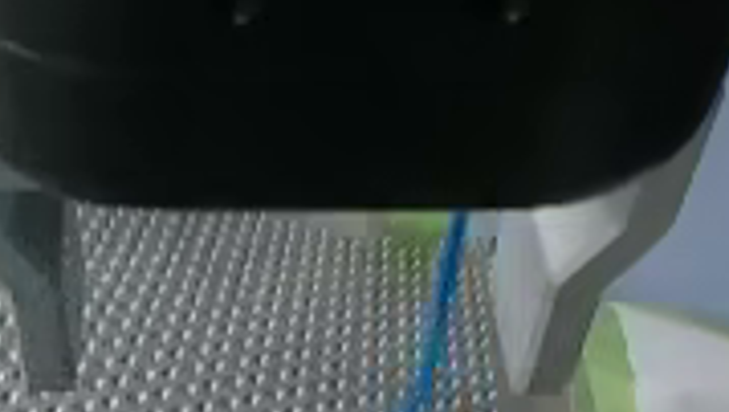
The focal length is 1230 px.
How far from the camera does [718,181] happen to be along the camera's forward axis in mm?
1037

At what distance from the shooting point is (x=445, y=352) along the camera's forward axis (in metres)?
0.677

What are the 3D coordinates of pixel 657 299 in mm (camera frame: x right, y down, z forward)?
(208, 69, 923)

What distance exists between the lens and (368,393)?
1.991ft

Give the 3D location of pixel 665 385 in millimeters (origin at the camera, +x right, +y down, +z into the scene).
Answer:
(173, 105, 741)

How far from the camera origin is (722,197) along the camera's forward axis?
1024mm

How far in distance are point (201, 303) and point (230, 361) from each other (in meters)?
0.055

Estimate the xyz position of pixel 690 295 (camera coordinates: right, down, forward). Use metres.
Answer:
(0.234, 0.066, 0.934)

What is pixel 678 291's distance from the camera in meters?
0.936

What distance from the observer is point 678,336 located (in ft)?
2.687

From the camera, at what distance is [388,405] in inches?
23.76

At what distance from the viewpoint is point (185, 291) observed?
64.0 cm

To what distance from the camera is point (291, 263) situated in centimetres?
71.6
